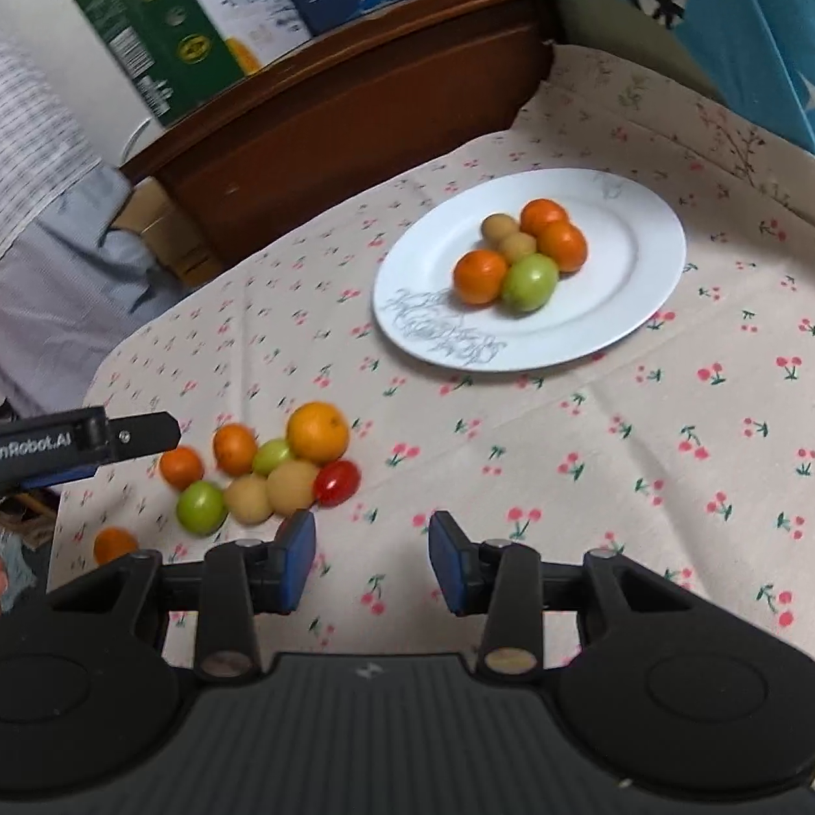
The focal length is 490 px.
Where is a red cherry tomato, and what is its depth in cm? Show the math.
Position in the image: (336, 482)
Edges: (314, 494), (359, 471)
Apparent size = √((359 − 314)² + (494 − 471)²) = 51 px
Physical size ≈ 2.5 cm
Depth = focal length × physical size ÷ apparent size = 490 × 2.5 ÷ 51 = 24.0 cm
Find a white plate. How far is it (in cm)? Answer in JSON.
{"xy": [635, 236], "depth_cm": 25.0}
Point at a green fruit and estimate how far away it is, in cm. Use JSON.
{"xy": [530, 281], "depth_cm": 24.3}
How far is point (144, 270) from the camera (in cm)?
66.7
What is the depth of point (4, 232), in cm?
51.6
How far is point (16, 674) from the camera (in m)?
0.044
